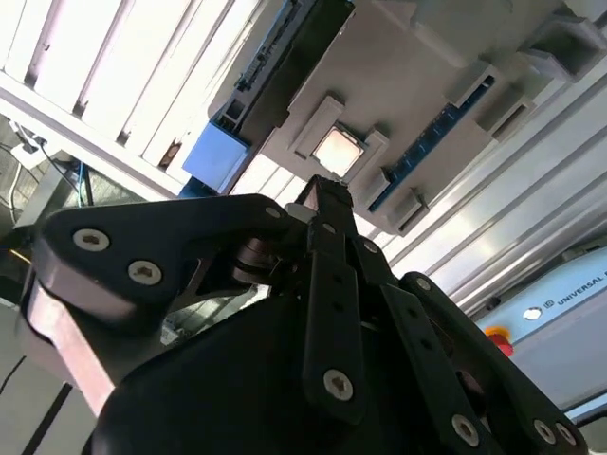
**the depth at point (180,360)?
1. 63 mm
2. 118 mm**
1

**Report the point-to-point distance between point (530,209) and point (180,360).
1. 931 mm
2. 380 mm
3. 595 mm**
2

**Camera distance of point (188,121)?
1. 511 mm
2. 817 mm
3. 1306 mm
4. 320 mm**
4

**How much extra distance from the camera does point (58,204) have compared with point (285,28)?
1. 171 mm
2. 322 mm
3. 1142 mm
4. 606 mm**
3

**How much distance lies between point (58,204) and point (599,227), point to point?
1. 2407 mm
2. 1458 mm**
2

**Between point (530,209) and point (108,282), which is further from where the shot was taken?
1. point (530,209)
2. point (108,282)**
1

